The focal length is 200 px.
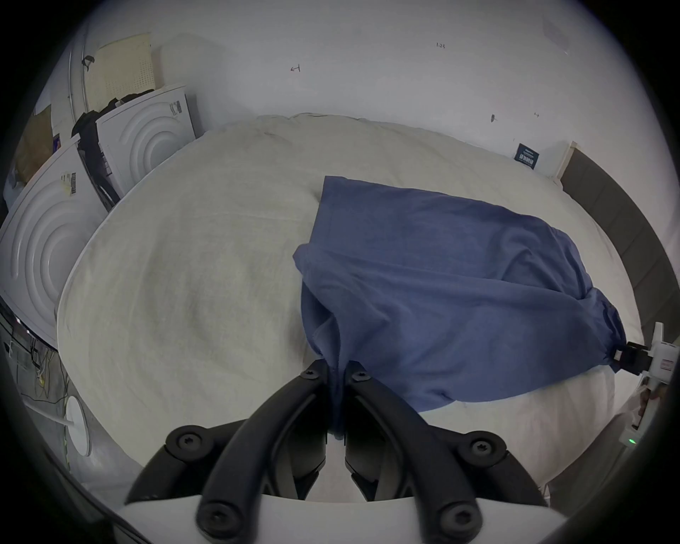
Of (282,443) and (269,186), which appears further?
(269,186)

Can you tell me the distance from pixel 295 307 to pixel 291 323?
0.056 feet

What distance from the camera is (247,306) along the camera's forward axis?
0.19m

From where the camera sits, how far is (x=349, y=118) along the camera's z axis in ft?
2.34

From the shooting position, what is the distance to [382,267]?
207 mm

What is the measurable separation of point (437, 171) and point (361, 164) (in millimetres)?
183

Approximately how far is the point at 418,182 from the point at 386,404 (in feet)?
1.27

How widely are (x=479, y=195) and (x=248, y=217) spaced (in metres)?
0.45

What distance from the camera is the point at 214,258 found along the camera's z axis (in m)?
0.23

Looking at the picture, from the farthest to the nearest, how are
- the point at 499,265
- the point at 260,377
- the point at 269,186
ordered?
the point at 269,186 > the point at 499,265 > the point at 260,377

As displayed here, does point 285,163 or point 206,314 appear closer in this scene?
point 206,314

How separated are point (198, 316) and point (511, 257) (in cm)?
41.6

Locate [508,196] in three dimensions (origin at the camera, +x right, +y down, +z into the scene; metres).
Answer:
(0.437, -0.199, 0.379)

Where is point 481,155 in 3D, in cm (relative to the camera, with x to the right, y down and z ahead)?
(56.8, -47.4, 58.9)

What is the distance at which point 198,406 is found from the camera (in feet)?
0.42

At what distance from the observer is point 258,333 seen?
177mm

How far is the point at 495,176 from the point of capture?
0.45 m

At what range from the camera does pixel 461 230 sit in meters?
0.26

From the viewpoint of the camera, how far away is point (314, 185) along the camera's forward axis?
31.8 centimetres

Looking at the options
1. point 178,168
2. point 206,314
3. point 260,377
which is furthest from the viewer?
point 178,168

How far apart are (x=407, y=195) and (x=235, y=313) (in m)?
0.29

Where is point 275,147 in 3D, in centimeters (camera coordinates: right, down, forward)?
(-16.9, -32.3, 43.9)
